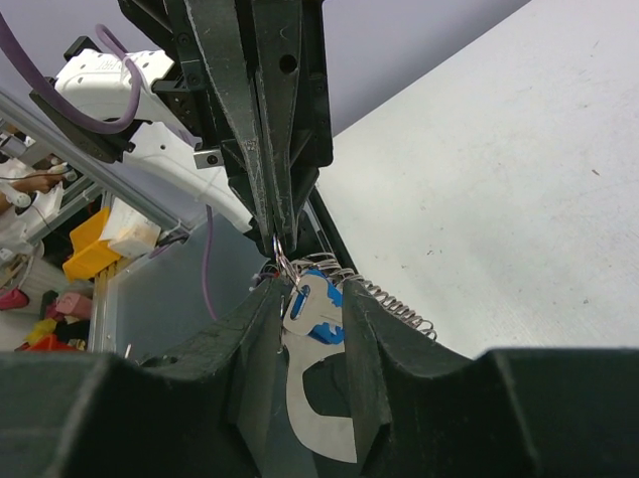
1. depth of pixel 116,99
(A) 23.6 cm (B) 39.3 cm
B
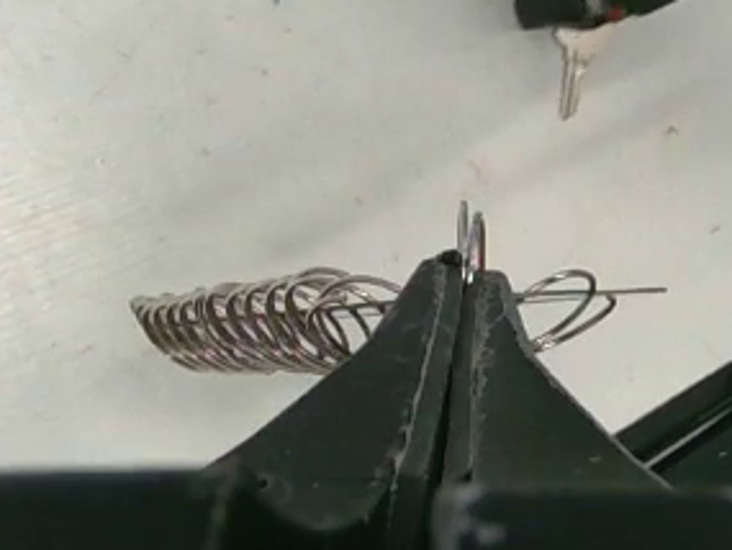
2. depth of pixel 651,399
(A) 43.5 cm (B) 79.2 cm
A
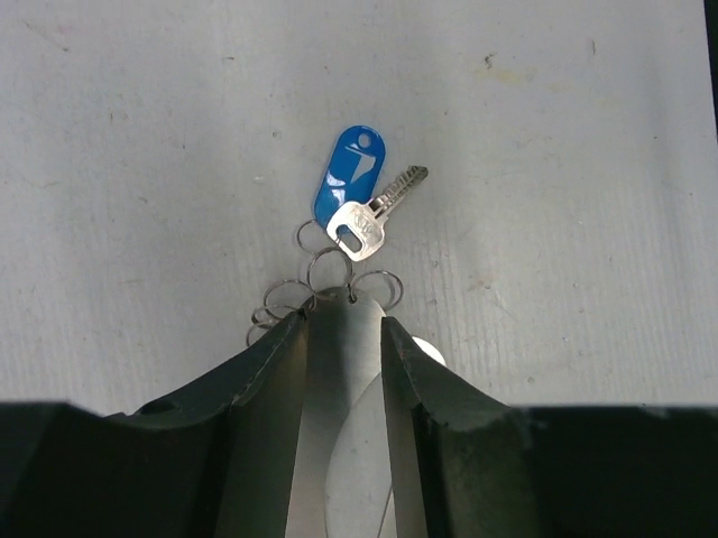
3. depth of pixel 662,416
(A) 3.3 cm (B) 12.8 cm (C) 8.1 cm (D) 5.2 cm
A
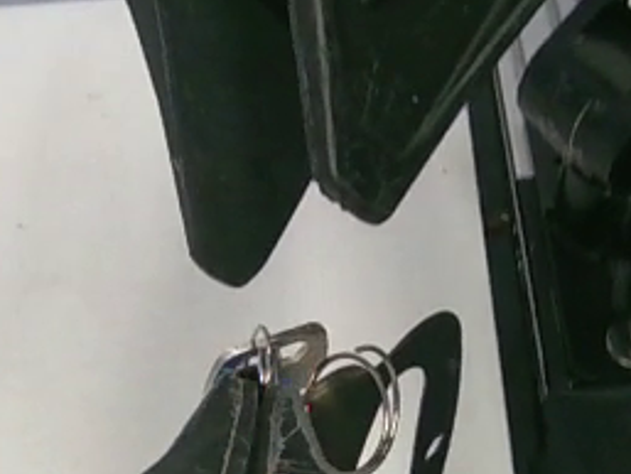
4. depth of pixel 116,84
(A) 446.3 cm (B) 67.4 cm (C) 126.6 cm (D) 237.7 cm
B
